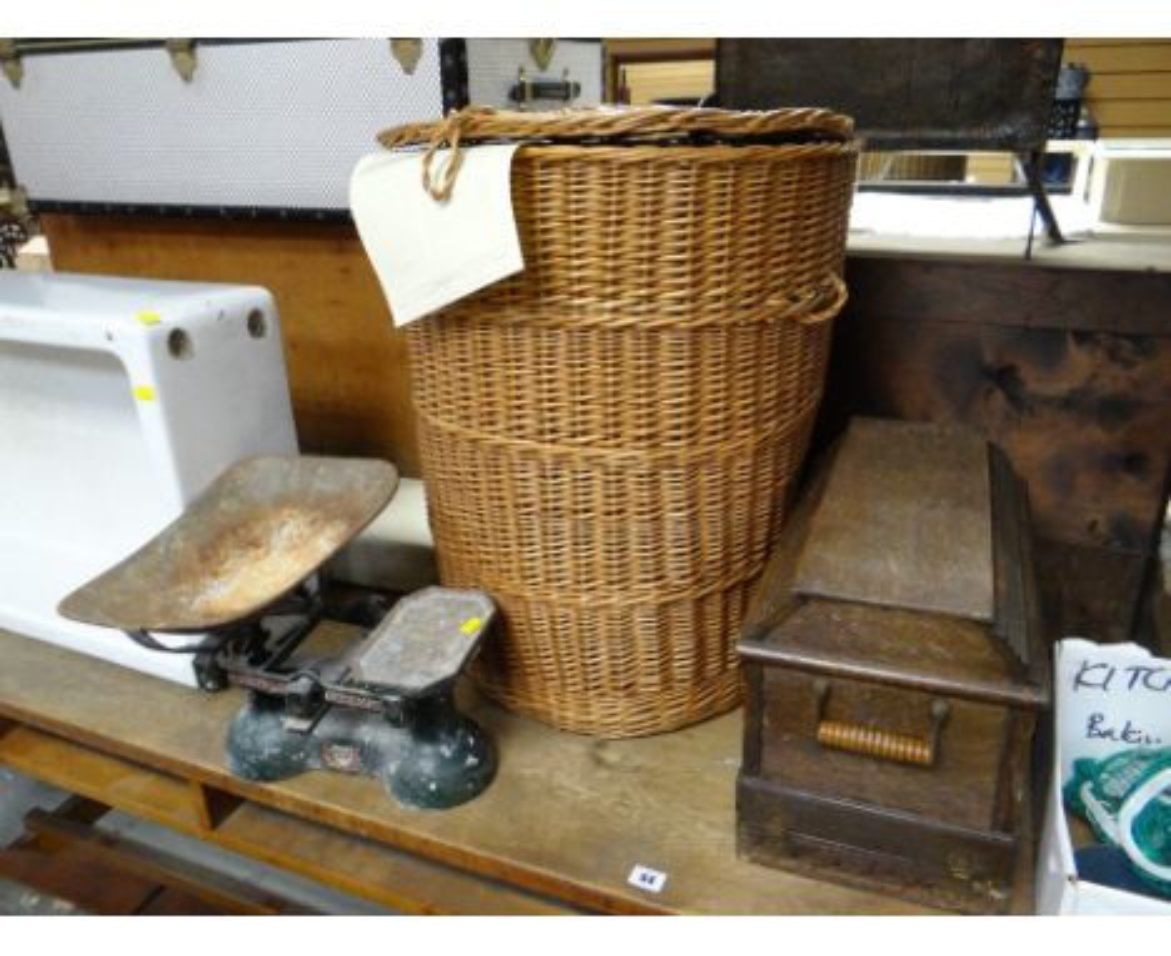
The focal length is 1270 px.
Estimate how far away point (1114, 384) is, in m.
1.26
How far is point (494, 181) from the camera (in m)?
0.98
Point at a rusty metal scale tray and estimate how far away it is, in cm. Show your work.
Position in the image: (238, 544)
Endpoints: (73, 619), (391, 466)
Size in the image = √((391 - 73)² + (619 - 466)²) = 353 px
True size ≈ 34.6 cm
Depth = focal length × true size / size in the image = 1270 × 34.6 / 353 = 124.5 cm
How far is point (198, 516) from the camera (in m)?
1.26
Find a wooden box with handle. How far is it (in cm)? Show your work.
Position in the image: (897, 674)
Endpoints: (882, 884), (912, 424)
Size in the image = √((912 - 882)² + (884 - 424)²) = 461 px
True size ≈ 36.9 cm
Depth = focal length × true size / size in the image = 1270 × 36.9 / 461 = 101.7 cm
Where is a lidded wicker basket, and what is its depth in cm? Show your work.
Position in the image: (631, 394)
Endpoints: (566, 729), (681, 113)
Size in the image = √((681 - 566)² + (729 - 113)²) = 627 px
True size ≈ 54.0 cm
Depth = focal length × true size / size in the image = 1270 × 54.0 / 627 = 109.4 cm
